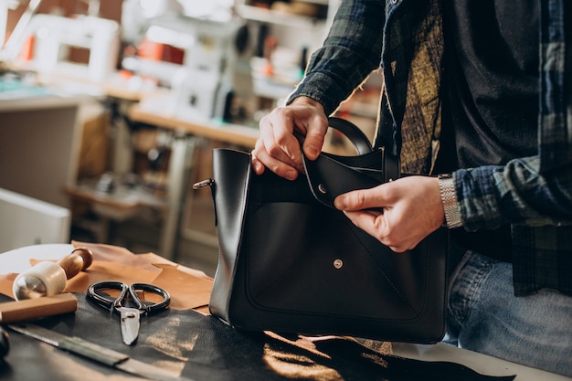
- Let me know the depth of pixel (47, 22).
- ~402 centimetres
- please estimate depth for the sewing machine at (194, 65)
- ~344 centimetres
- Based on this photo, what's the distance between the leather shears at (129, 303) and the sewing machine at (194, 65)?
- ~211 centimetres
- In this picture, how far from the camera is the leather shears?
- ~141 centimetres
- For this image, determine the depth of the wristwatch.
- ~136 centimetres
